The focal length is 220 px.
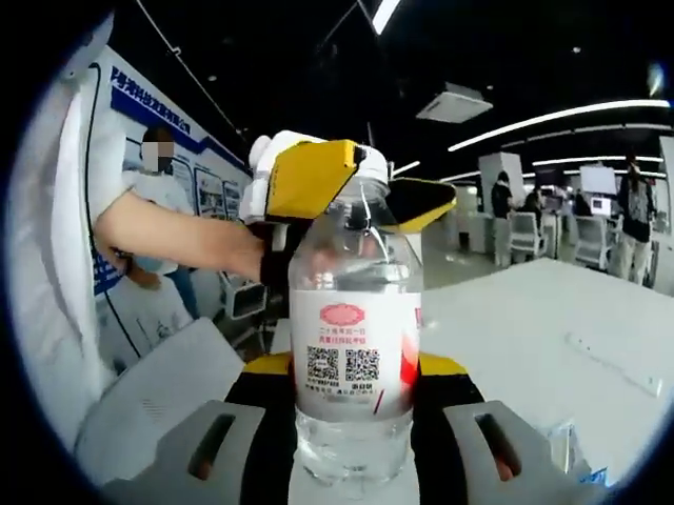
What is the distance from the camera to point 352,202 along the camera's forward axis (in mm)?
89

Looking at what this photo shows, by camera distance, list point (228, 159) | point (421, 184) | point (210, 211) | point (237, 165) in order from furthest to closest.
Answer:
point (237, 165)
point (228, 159)
point (210, 211)
point (421, 184)

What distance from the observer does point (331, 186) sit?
0.210 ft

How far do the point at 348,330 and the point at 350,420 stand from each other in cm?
3.6

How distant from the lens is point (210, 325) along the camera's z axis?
0.320 meters

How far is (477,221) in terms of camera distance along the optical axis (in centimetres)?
367.8

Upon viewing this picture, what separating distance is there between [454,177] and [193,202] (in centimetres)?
505.4

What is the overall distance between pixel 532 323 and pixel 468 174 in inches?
197.47

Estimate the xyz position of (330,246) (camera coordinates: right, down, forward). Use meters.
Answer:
(-0.008, -0.004, 0.082)

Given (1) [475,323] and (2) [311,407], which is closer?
(2) [311,407]

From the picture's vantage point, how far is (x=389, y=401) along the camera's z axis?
71mm

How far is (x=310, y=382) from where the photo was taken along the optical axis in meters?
0.074

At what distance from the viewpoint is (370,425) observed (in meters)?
0.066

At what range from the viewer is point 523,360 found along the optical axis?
28.0cm

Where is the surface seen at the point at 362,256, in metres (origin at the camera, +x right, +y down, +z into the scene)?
(0.004, 0.000, 0.079)

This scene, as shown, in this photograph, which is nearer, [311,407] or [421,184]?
[311,407]

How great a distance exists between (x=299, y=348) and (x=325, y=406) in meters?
0.025

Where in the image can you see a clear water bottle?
[354,346]
